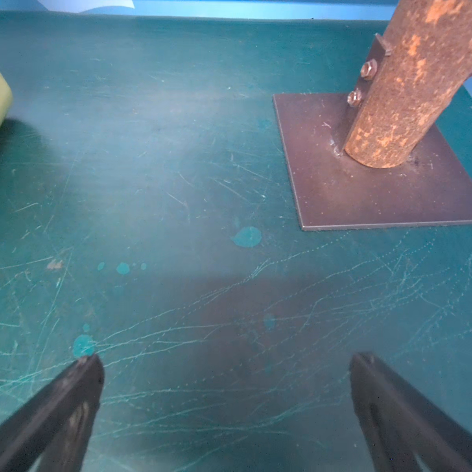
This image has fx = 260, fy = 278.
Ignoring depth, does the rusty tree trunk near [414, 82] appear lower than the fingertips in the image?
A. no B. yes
A.
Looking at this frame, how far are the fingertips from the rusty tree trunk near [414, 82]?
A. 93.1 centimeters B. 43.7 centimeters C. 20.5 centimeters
C.
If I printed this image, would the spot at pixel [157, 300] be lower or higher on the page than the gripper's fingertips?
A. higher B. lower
A.
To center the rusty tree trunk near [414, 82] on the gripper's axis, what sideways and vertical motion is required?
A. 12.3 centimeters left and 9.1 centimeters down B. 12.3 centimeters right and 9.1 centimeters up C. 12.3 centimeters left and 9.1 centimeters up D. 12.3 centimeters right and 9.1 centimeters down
B.
